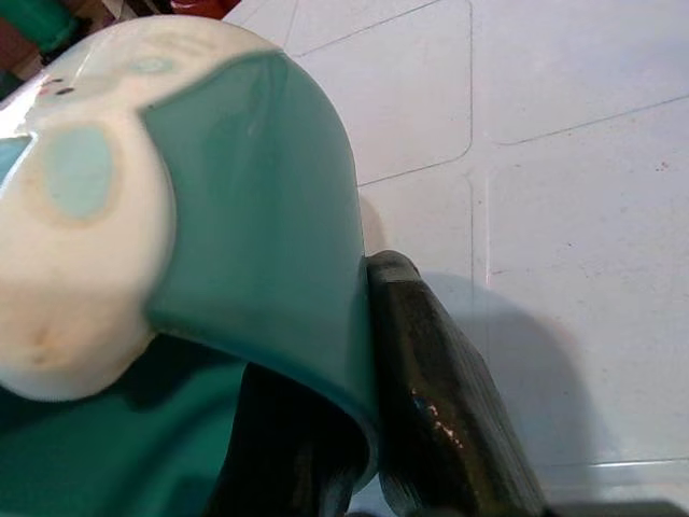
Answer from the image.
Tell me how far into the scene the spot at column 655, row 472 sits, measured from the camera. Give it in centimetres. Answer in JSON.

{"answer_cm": 10.2}

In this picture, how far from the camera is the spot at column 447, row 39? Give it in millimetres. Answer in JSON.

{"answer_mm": 217}

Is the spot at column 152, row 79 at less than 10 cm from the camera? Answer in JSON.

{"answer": true}

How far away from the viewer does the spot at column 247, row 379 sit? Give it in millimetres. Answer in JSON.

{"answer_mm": 65}

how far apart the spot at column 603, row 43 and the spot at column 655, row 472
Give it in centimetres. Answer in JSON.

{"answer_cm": 15.7}

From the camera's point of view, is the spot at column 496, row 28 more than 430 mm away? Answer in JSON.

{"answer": false}

